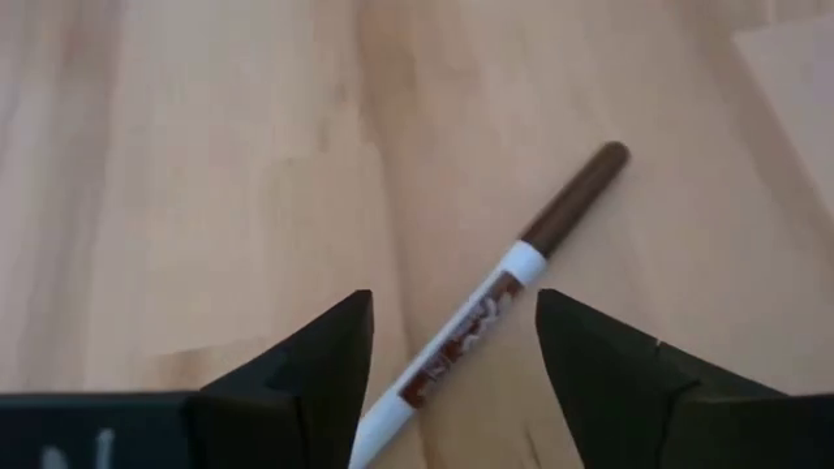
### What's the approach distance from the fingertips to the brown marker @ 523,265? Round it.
Something like 1in.

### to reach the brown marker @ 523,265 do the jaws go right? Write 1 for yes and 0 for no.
1

